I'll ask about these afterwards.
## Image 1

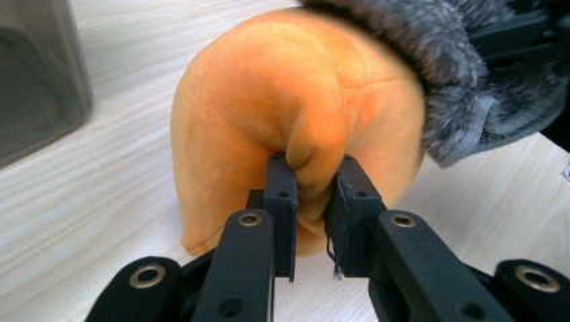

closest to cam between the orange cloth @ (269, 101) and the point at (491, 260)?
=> the orange cloth @ (269, 101)
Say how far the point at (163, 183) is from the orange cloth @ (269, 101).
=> 12 cm
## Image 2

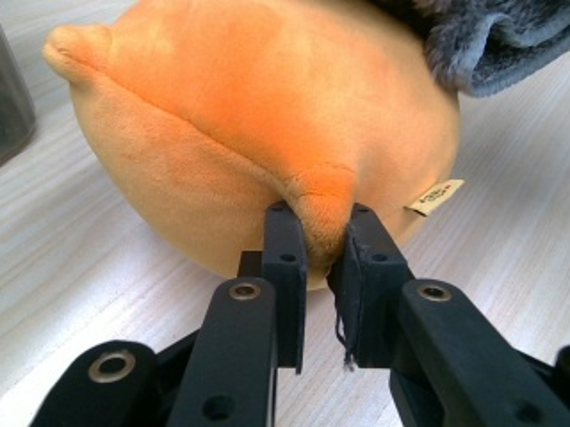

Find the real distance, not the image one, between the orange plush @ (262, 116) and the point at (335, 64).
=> 3 cm
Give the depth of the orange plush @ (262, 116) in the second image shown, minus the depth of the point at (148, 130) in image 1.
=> -10 cm
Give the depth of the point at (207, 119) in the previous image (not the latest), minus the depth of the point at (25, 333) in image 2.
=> -6 cm
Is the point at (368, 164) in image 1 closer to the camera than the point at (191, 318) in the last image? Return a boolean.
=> true
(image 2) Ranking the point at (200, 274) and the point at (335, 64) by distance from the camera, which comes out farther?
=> the point at (200, 274)
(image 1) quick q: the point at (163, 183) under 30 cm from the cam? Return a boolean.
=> true
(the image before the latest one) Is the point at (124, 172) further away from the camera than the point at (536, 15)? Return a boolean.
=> true
